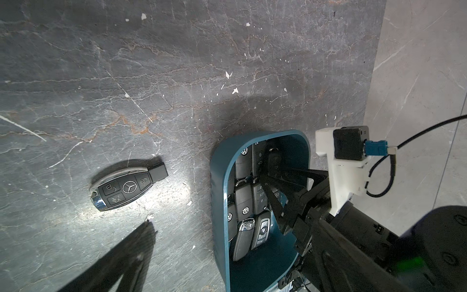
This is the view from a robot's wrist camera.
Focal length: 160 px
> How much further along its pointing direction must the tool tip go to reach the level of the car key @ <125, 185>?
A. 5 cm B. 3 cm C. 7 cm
C. 7 cm
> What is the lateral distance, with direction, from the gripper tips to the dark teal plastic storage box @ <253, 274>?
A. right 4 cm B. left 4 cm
A. right 4 cm
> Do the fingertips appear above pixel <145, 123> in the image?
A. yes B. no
B. no
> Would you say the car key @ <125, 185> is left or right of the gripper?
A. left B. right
A. left
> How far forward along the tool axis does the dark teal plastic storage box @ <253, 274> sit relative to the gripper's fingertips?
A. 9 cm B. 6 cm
A. 9 cm
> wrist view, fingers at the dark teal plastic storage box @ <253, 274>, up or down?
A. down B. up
A. down
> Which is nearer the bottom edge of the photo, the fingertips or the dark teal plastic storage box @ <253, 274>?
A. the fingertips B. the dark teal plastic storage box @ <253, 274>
B. the dark teal plastic storage box @ <253, 274>
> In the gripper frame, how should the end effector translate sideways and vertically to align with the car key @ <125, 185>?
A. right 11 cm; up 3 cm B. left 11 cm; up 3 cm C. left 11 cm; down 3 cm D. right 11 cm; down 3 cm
C. left 11 cm; down 3 cm
